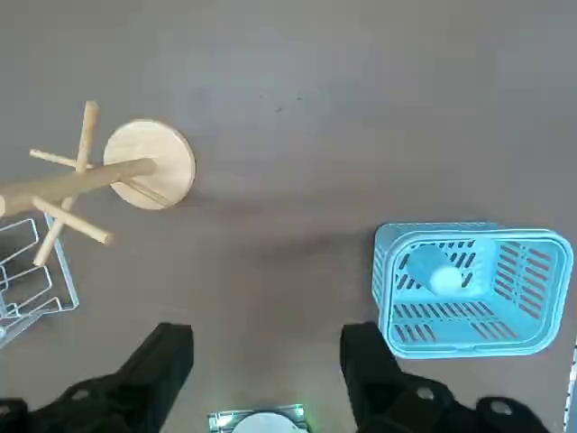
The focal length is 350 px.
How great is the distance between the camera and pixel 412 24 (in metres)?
0.556

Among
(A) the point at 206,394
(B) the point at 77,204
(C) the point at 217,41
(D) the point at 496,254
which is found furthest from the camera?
(A) the point at 206,394

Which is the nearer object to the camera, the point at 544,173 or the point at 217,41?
the point at 217,41

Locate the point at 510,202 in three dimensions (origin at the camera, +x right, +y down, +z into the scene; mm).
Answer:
(404, -33, 637)

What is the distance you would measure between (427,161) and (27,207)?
22.46 inches

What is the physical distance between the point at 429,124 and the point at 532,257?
276 millimetres

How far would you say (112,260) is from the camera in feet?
2.069

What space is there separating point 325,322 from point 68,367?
0.514 m

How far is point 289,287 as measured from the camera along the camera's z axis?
2.161 ft

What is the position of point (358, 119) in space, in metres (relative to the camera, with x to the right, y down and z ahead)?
(0.113, -0.170, 0.589)

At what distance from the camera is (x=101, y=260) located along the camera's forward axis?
0.630m

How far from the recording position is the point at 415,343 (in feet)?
1.791

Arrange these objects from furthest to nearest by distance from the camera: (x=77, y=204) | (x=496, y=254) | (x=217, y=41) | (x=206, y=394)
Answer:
(x=206, y=394)
(x=496, y=254)
(x=77, y=204)
(x=217, y=41)

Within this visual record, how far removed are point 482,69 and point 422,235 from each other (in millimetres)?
321

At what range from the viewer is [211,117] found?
0.578 meters

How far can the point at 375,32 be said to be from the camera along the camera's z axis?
0.557 meters

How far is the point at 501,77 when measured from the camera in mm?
583

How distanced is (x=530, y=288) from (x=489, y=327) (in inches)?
3.64

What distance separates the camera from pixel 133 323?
2.177ft

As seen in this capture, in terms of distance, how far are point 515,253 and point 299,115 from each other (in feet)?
1.452

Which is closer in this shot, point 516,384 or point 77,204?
point 77,204

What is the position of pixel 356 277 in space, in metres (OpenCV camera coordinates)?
(0.123, 0.108, 0.660)

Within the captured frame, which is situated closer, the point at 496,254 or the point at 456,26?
the point at 456,26
